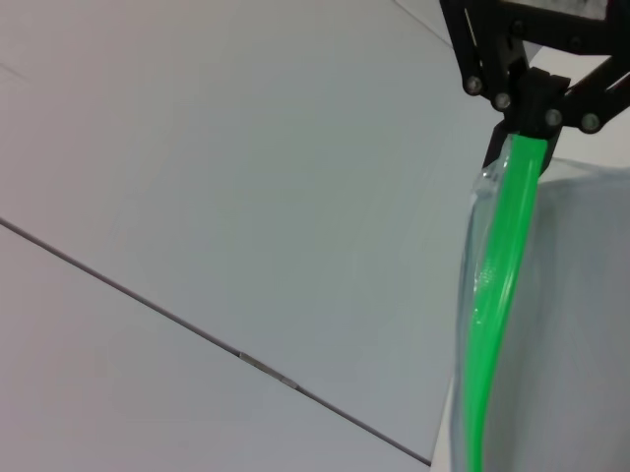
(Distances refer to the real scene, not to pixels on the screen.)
Input: What's the spatial distance between point (365, 258) and point (242, 341)?
Output: 0.111 meters
Input: Work out how far point (385, 266) is from the camera's viewpoint.
Output: 0.448 meters
Input: If I'm looking through this camera, how far away is point (122, 120)?
Output: 0.397 meters
Input: What is the depth value of point (253, 415)?
Output: 0.392 meters
Input: What's the depth of point (345, 173) in this frame?
Output: 0.451 meters
Input: Find the depth of point (242, 341).
Output: 0.398 meters
Input: At what distance from the camera does point (365, 258) appear?
Output: 0.444 meters
Input: Find the distance between point (171, 299) and the camera.
Output: 0.387 meters
